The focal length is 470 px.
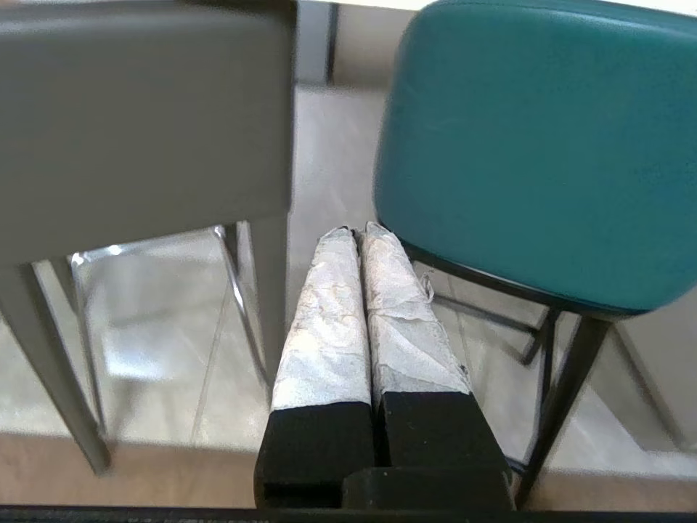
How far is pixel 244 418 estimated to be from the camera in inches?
38.53

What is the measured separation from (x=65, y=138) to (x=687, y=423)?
1.131m

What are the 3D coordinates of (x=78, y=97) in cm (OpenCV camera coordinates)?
(-25.8, -15.6, 43.0)

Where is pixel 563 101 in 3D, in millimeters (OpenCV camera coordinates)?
(172, -129, 394)

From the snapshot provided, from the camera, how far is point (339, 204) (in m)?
1.595

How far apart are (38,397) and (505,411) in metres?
1.015

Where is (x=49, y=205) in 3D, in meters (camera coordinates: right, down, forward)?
(-0.325, -0.061, 0.488)

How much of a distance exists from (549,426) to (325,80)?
1.881 m

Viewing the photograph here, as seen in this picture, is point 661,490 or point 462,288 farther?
point 462,288

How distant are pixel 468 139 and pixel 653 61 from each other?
0.478ft

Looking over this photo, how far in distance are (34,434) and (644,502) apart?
48.35 inches

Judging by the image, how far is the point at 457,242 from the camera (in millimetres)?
547

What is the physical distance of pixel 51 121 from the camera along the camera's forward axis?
17.04 inches

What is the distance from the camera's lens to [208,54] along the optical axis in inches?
18.06

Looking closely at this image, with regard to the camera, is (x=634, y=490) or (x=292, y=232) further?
(x=292, y=232)

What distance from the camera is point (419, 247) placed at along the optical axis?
57.3 centimetres

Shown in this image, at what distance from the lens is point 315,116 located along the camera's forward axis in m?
1.957

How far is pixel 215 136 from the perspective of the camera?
20.55 inches

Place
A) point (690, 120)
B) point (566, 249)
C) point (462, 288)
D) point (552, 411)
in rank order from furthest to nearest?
point (462, 288), point (552, 411), point (566, 249), point (690, 120)

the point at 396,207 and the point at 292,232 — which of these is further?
the point at 292,232

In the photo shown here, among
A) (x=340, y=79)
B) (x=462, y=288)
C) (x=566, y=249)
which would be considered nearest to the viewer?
(x=566, y=249)

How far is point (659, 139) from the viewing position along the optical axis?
39.3 centimetres

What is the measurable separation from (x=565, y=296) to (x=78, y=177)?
0.558m
